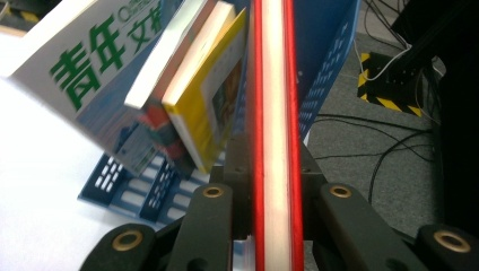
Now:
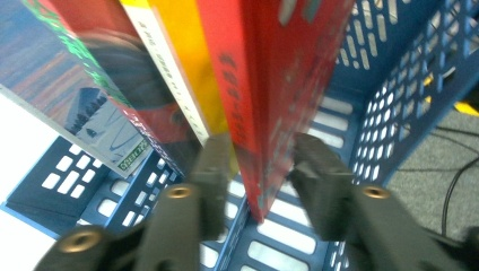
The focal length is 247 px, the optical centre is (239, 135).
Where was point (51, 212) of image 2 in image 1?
[97, 200]
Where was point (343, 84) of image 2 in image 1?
hidden
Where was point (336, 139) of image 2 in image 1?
hidden
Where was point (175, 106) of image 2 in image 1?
[180, 140]
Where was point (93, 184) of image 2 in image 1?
[116, 181]
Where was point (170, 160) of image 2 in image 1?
[174, 166]
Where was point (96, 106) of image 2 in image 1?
[127, 136]
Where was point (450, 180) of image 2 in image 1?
[376, 162]
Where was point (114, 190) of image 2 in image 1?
[130, 184]
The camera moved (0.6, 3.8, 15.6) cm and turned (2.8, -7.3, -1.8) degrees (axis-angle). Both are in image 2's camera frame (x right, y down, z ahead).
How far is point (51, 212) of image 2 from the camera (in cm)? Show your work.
In image 1: (97, 200)
Lens distortion: small
Corrected for the turn = (97, 200) rotated by (-2.8, 7.3, 1.8) degrees = (133, 205)
Shift in x = 133 − 51 = 82 px
Pixels from centre = 133 − 239 = -106 px
Depth = (focal length × move right − pixels from centre × move ahead) ÷ shift = (247 × 0.6 − (-106) × 15.6) ÷ 82 = (148.2 − (-1653.6)) ÷ 82 = 1801.8 ÷ 82 = 22.0 cm
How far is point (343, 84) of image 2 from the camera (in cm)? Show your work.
In image 1: hidden, so can't triangulate
Depth ≈ 29.1 cm
